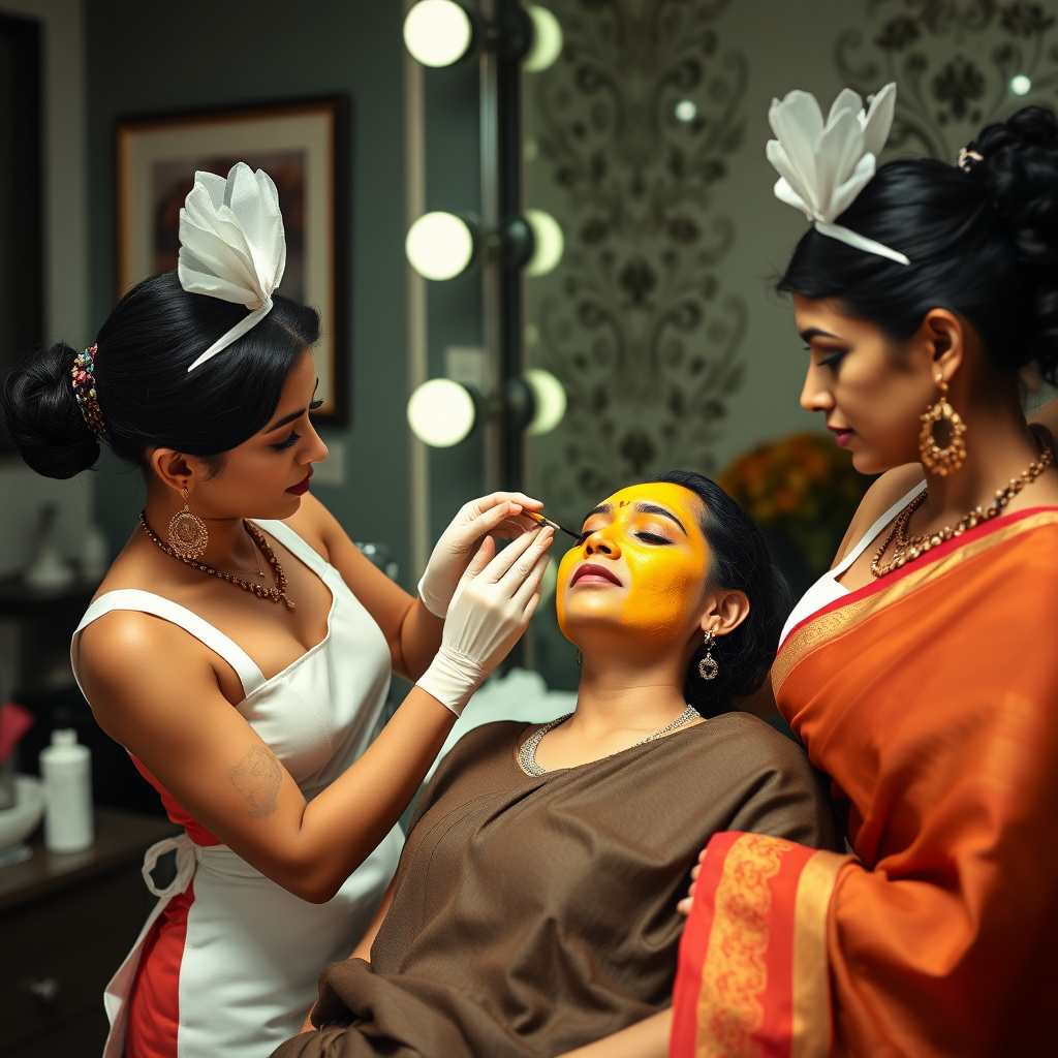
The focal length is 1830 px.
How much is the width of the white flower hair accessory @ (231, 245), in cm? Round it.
9cm
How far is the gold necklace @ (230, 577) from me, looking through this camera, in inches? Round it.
65in
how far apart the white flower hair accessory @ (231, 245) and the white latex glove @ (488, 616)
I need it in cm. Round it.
38cm
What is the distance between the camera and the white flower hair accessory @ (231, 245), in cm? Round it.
150cm
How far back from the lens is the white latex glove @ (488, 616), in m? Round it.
1.60m
